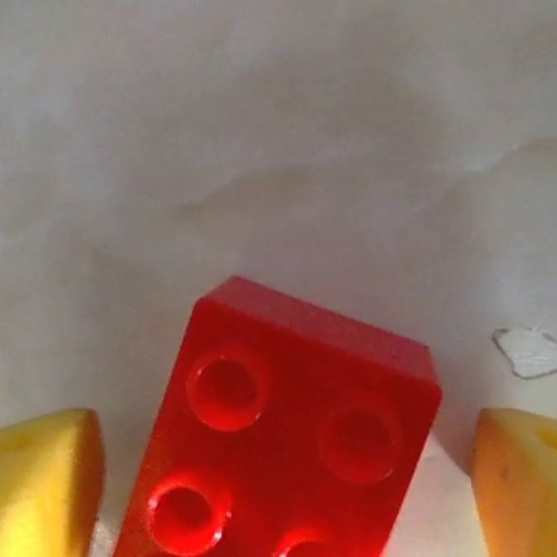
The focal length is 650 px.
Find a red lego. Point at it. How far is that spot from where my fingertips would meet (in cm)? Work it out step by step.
Where the fingertips would meet: at (289, 442), depth ≈ 9.3 cm
Red lego: at (296, 412), depth ≈ 7.8 cm
Forward = object depth - fingertip depth = 7.8 - 9.3 = -1.5 cm
Right of the fingertips ≈ 0.1 cm
Down from the fingertips ≈ -1.0 cm
Straight-line distance = sqrt(forward^2 + right^2 + down^2) = sqrt((-1.5)^2 + 0.1^2 + (-1.0)^2) = 1.8 cm
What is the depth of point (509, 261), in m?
0.092
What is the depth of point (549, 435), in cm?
8.1
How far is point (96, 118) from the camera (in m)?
0.100
